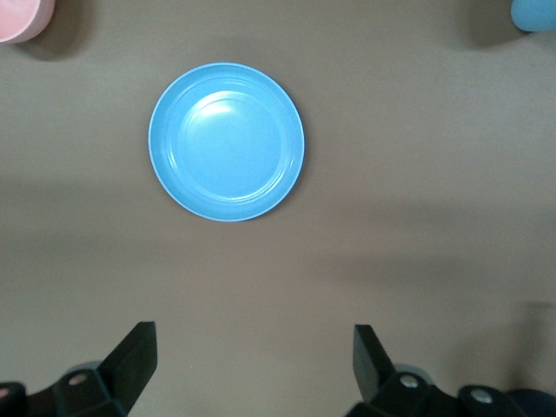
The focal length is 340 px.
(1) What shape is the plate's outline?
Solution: Round
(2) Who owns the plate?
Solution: Can't tell from the photo
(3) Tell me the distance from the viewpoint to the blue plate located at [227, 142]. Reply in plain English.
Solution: That's 44.2cm.
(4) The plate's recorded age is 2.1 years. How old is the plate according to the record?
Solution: 2.1 years
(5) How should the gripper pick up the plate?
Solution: Grip it gently by the raised rim and keep it level while lifting.
